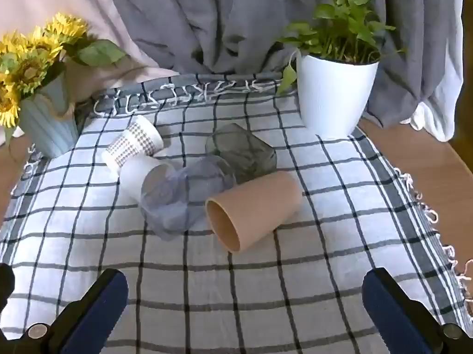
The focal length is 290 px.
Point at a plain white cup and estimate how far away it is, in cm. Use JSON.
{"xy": [143, 172], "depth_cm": 36.7}
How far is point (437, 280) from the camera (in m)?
0.301
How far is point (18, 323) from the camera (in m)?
0.273
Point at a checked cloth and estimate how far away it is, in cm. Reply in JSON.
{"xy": [264, 339], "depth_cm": 27.8}
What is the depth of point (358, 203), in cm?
39.7
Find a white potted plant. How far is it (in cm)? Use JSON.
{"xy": [338, 48], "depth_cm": 42.4}
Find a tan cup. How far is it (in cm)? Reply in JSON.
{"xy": [249, 212], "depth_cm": 31.9}
